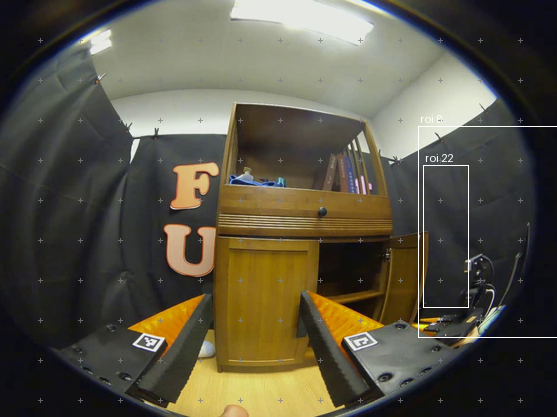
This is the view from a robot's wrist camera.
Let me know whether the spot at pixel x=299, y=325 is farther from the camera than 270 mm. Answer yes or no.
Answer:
yes
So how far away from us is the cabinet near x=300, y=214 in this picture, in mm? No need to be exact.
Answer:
508
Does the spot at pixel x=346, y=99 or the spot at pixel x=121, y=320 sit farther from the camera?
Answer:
spot at pixel x=346, y=99
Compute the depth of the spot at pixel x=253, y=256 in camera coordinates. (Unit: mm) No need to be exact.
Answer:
457
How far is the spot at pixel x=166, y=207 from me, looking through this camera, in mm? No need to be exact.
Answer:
900
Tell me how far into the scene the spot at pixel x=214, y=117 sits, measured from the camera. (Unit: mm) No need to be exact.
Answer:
1973
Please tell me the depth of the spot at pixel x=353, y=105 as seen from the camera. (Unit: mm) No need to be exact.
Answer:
2314
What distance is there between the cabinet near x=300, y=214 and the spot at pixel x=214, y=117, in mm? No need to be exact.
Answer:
2144
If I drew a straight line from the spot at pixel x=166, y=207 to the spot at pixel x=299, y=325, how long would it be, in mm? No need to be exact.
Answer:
920
